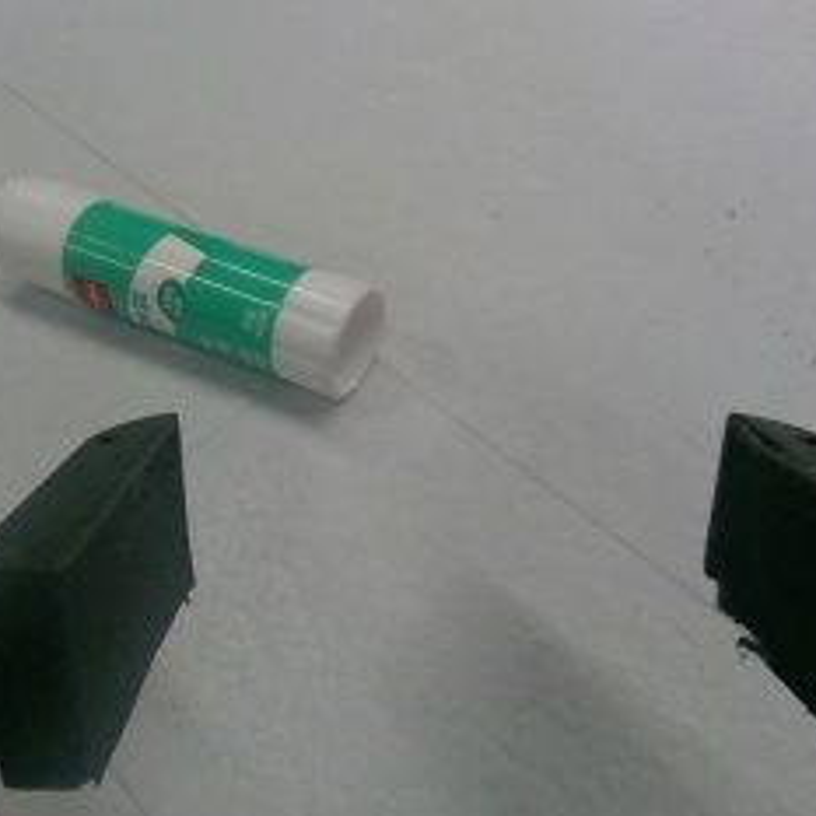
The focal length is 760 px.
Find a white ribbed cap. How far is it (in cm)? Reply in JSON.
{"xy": [33, 211], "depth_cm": 17.5}
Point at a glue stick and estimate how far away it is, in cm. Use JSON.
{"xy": [274, 313], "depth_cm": 15.6}
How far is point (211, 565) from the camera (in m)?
0.15
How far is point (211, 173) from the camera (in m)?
0.23
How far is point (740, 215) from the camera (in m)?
0.21
